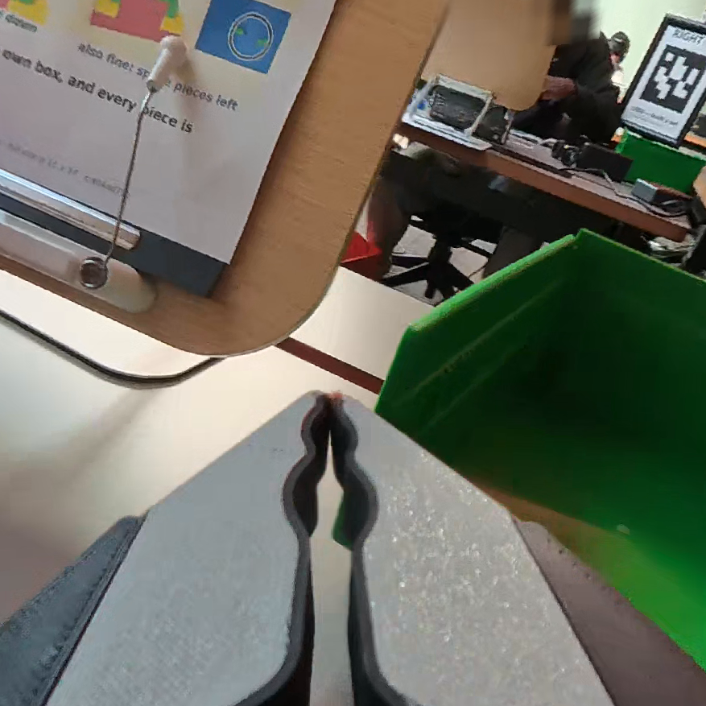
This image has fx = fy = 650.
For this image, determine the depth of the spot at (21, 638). Approx. 7.0 centimeters.
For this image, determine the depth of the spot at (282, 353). Approx. 38.8 centimeters.
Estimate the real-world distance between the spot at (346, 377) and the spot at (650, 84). Approx. 218.0 centimeters.
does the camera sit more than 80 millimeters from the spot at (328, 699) Yes.
